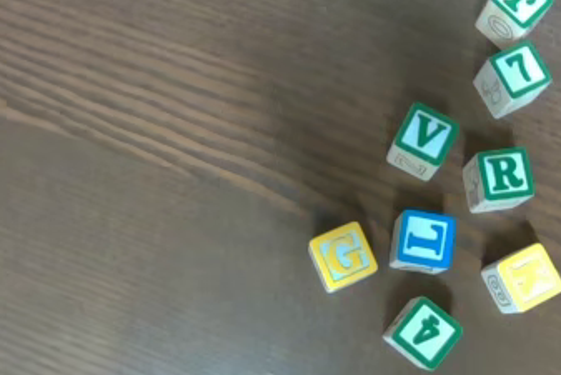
Determine whether the cube located at (423, 334) is wider than 14 millimetres.
Answer:
yep
